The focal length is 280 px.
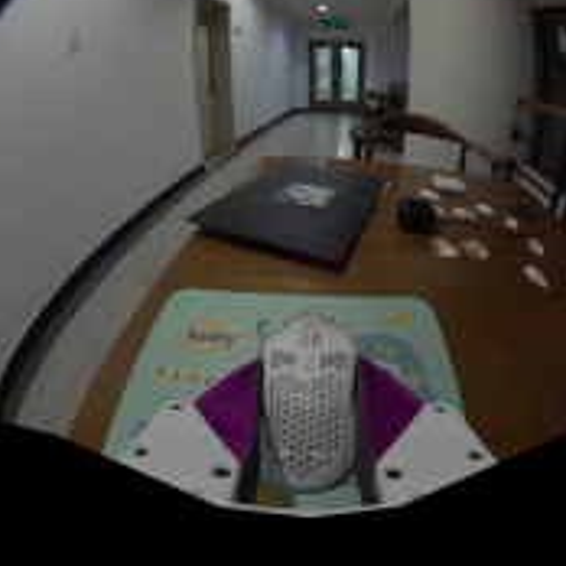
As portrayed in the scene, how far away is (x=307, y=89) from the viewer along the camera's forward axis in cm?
557.2

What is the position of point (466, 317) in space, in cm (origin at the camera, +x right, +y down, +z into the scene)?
(17.9, 3.8, 23.7)

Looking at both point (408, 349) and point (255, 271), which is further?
point (255, 271)

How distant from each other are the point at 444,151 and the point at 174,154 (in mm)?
2137

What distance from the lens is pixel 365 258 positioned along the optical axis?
1.053ft

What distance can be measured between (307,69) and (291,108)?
1.078 m

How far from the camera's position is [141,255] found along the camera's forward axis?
171.8 centimetres

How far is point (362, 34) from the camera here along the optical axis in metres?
4.330

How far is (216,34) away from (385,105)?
2709 millimetres

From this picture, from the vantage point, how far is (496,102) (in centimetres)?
91.0

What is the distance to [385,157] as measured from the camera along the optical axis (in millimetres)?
3172

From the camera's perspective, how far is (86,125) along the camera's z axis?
1156 mm

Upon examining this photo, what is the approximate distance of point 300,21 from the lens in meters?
4.390

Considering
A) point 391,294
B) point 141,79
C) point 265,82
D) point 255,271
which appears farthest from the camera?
point 265,82

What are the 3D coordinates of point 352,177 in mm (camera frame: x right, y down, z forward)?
(134, -205, 515)

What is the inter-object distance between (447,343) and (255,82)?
459.5 cm

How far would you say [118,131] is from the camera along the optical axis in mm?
1461

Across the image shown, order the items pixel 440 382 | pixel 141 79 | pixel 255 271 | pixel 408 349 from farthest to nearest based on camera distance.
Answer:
pixel 141 79, pixel 255 271, pixel 408 349, pixel 440 382

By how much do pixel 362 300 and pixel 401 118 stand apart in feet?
3.811

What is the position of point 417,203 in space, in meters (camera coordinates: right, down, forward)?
(0.191, -0.112, 0.361)

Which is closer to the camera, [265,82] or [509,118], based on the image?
[509,118]

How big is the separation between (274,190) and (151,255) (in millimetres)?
1511

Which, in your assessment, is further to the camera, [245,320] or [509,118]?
[509,118]
